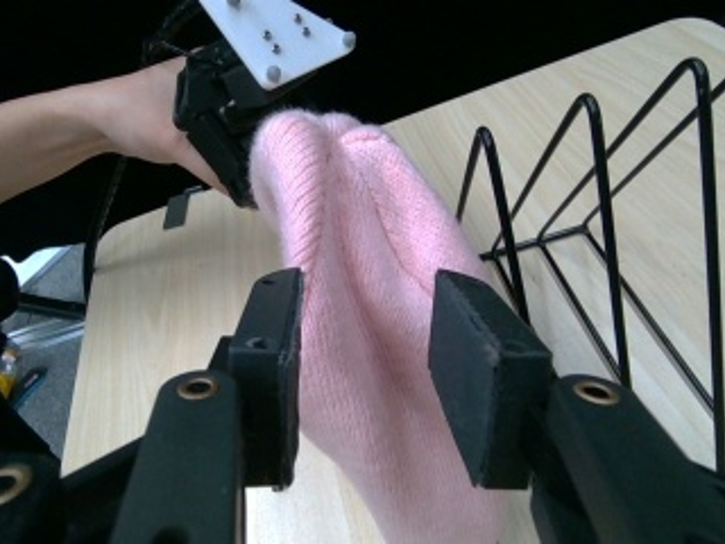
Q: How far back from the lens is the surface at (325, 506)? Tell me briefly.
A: Approximately 269 millimetres.
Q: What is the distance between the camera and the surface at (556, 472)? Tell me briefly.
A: It's roughly 72 millimetres from the lens.
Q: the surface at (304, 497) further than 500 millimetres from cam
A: No.
